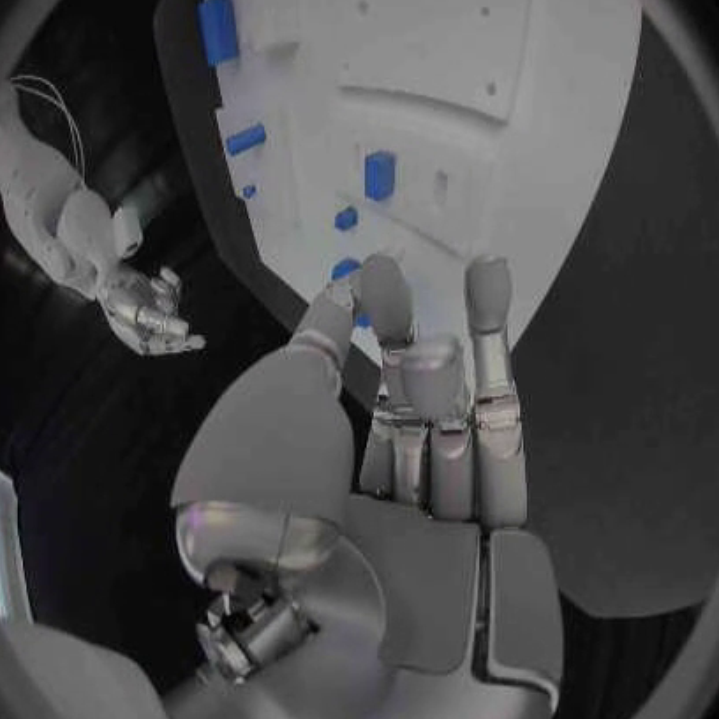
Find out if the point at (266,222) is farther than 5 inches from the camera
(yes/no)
yes
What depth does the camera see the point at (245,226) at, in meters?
0.354 meters.
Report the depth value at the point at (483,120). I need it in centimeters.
The point at (483,120) sits about 9.2 centimeters away.
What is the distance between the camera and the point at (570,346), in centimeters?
Maybe 12.8 centimeters.
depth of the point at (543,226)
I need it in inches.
4.0 inches or so.
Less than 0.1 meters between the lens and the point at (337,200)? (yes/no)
no
